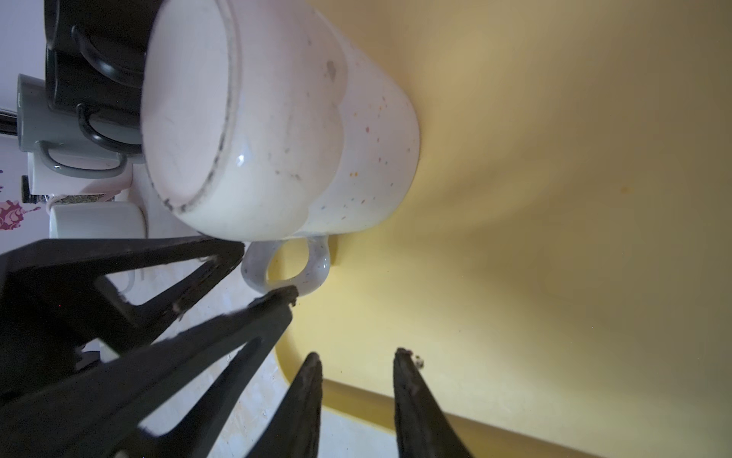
What's the depth of the spot at 538,78 in this frame, in cm? Round it. Just the number.
10

If you stretched a string from the spot at 372,387 straight to the spot at 158,248, how long would it be, in cm? Round it. Just the number.
14

Looking at this photo, what's the depth of the spot at 372,387, in cm? Round it. Just the number.
15

